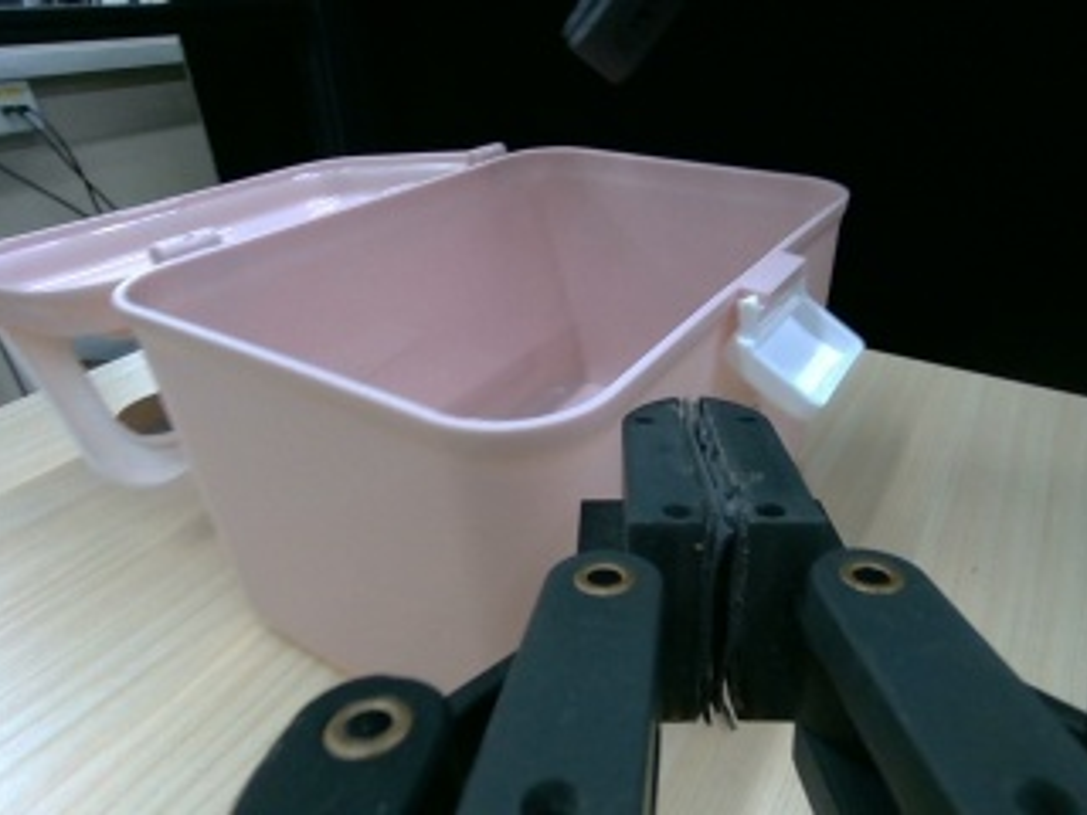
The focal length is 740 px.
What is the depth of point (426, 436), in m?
0.150
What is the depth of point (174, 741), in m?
0.226
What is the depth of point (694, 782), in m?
0.216
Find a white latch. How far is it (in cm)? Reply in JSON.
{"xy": [796, 351], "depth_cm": 21.4}
